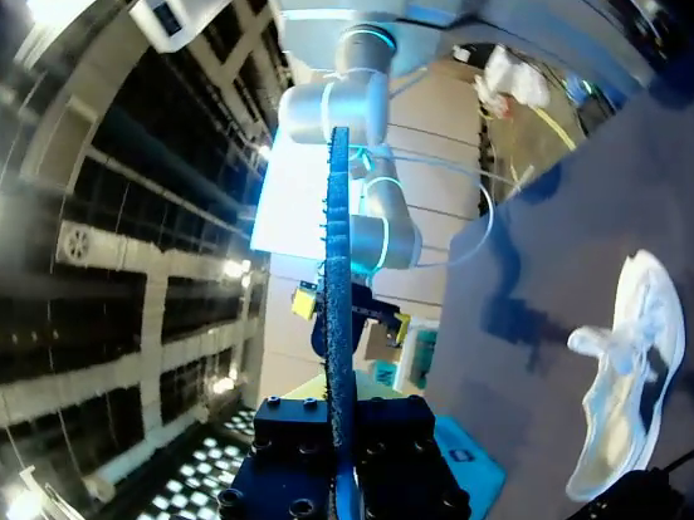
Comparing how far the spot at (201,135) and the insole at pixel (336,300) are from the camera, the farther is the spot at (201,135).
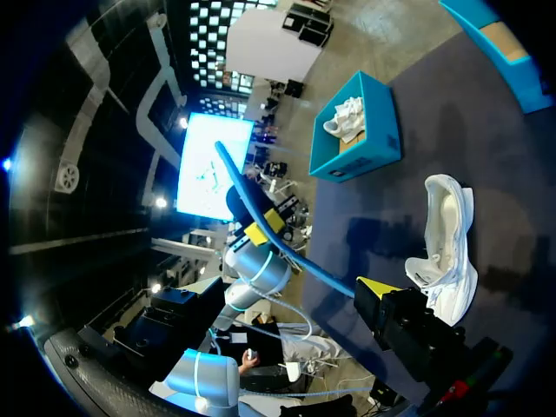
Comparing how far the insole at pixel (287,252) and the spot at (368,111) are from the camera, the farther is the spot at (368,111).
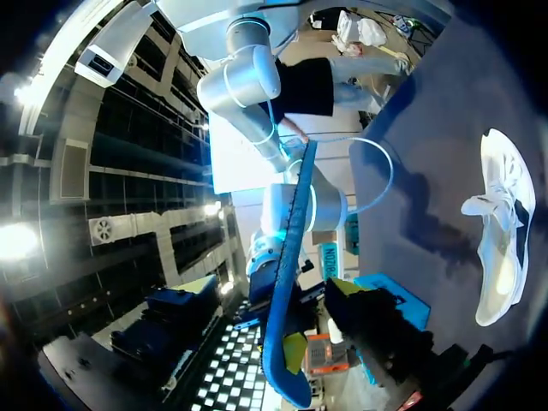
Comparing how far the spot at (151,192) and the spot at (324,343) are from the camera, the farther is the spot at (151,192).
